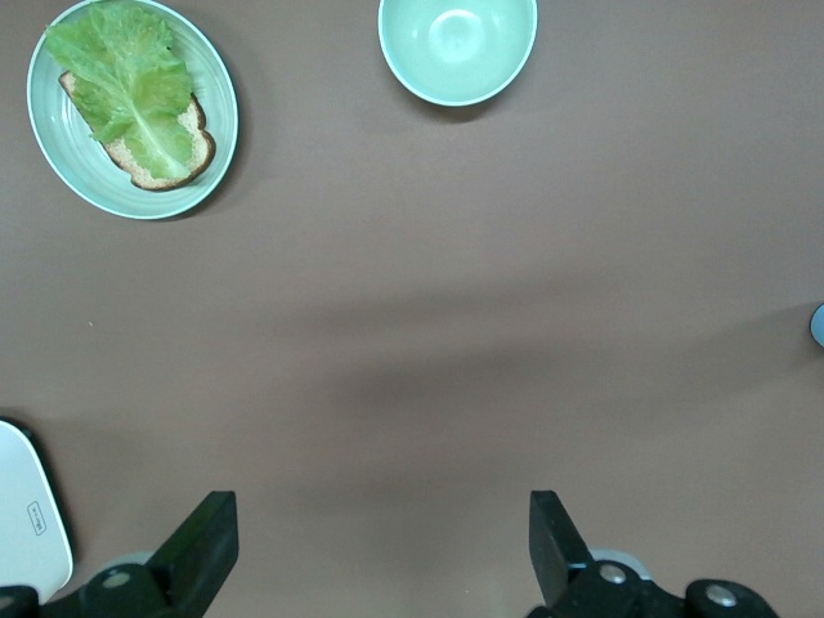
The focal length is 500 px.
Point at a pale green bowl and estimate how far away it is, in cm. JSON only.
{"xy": [456, 52], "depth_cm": 46.5}
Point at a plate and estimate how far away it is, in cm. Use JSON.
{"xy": [79, 160], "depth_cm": 49.2}
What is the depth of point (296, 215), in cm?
51.4
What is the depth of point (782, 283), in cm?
52.1
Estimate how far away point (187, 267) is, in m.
0.53
